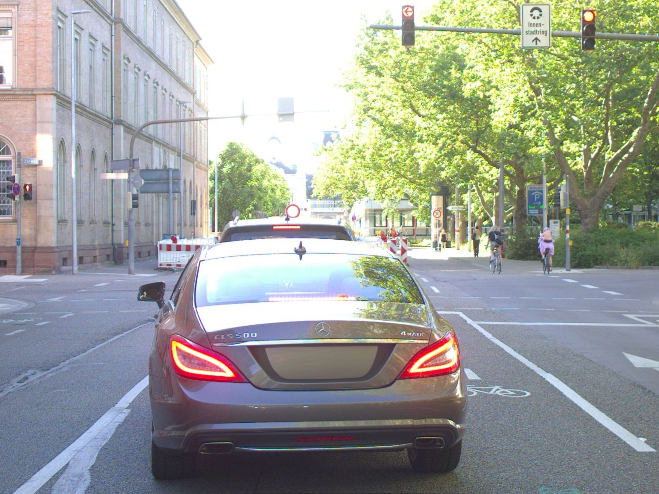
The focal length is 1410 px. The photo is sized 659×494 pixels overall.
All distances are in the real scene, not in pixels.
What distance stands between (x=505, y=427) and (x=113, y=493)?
368cm

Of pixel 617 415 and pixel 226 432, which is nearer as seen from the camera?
pixel 226 432

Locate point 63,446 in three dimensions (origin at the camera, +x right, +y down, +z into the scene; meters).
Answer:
(-1.90, 1.42, 10.10)

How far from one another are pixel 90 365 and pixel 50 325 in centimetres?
729

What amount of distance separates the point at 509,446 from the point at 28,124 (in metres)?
38.5

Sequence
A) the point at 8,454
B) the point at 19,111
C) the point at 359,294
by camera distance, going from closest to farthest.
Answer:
1. the point at 359,294
2. the point at 8,454
3. the point at 19,111

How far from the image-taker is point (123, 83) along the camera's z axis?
191 ft

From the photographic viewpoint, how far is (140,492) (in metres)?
7.80

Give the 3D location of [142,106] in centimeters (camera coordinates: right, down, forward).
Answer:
(-815, -608, 6166)

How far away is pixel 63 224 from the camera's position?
152ft

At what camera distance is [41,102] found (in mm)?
46311

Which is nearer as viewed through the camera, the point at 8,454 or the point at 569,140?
the point at 8,454

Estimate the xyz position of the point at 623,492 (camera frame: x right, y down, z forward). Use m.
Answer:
(1.71, 1.42, 8.20)

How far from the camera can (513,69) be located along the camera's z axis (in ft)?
187

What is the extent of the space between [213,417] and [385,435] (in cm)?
92

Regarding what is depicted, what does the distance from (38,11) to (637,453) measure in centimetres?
3949

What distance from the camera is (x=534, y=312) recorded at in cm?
2561

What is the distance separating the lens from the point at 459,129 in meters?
70.7

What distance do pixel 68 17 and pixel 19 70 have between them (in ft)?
7.98

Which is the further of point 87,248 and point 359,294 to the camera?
point 87,248

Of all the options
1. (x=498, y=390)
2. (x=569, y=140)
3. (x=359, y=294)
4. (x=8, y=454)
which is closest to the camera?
(x=359, y=294)

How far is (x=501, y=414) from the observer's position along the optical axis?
1154 centimetres

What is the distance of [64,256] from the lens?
46.2 m
